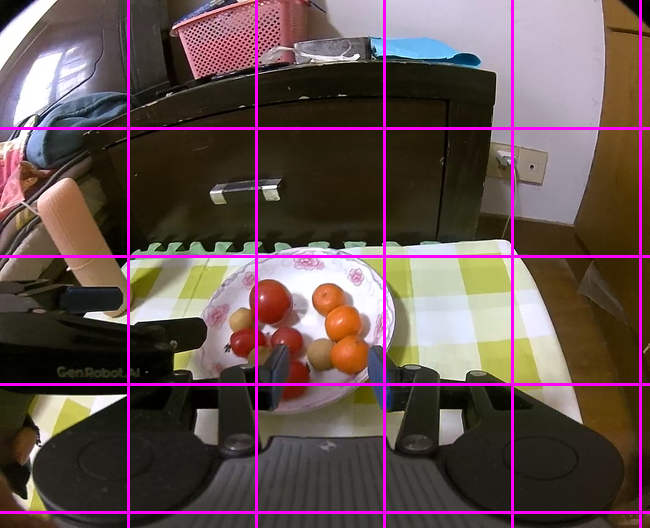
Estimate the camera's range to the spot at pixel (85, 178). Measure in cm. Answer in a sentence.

In this image, the depth of the spot at pixel (85, 178) is roughly 35.7 centimetres.

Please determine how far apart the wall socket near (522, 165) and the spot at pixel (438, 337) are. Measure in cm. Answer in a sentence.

The estimated distance from the spot at pixel (438, 337) to the wall socket near (522, 165) is 62.1 centimetres.

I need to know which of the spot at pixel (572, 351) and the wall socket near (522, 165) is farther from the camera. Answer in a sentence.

Between the wall socket near (522, 165) and the spot at pixel (572, 351), the one that lies farther from the camera is the wall socket near (522, 165).

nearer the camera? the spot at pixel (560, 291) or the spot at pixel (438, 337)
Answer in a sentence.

Of the spot at pixel (560, 291) and the spot at pixel (438, 337), the lower depth value goes to the spot at pixel (438, 337).

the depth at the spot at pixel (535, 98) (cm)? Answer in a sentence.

The camera is separated from the spot at pixel (535, 98) by 49.1 centimetres.

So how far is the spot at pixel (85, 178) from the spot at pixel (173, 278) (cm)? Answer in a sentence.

As the crow flies, the spot at pixel (85, 178) to the spot at pixel (173, 278) is 25.2 centimetres.

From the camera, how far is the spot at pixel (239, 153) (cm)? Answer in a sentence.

The distance between the lens and the spot at pixel (239, 153) is 32.0 centimetres.

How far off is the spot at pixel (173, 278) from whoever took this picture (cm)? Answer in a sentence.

The depth of the spot at pixel (173, 278) is 37.7 centimetres.

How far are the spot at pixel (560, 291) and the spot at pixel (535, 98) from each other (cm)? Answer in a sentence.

The segment joining the spot at pixel (560, 291) and the spot at pixel (535, 98) has a length of 50.5 centimetres.

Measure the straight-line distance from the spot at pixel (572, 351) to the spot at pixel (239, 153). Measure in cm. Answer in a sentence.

In the real scene, the spot at pixel (572, 351) and the spot at pixel (239, 153) are separated by 75.7 centimetres, point to point.

